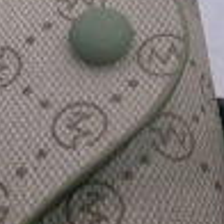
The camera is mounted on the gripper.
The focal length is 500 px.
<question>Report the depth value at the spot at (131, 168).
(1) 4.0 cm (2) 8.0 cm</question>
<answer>2</answer>
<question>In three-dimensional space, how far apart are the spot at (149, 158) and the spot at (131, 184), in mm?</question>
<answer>5 mm.</answer>
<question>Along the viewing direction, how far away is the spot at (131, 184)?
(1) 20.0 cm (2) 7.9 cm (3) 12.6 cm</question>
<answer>2</answer>
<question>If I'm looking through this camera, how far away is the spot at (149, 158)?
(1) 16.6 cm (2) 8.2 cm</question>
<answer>2</answer>
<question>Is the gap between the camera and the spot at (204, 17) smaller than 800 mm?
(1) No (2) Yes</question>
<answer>2</answer>
